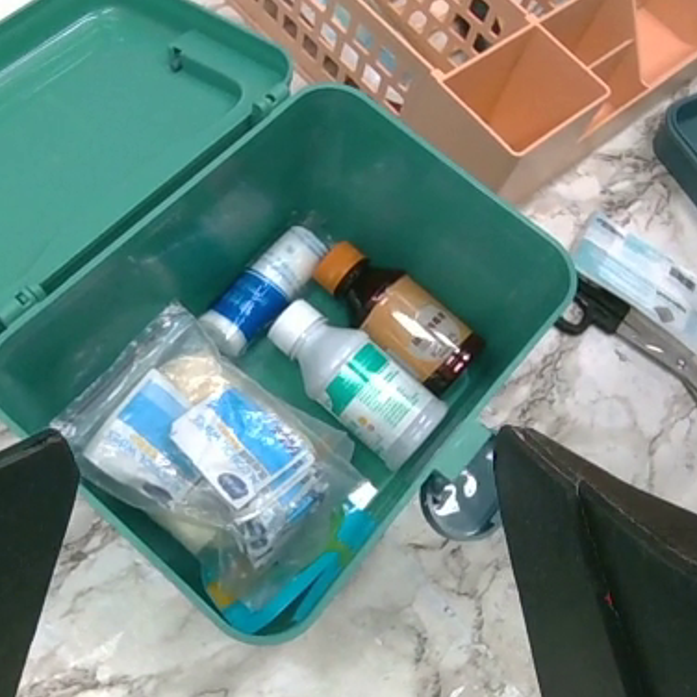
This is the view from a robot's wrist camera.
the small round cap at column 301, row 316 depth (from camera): 386 millimetres
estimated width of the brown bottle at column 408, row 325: 37 millimetres
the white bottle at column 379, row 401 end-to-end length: 98 millimetres
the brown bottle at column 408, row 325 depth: 388 millimetres
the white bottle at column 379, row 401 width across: 40 millimetres
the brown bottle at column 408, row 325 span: 98 millimetres
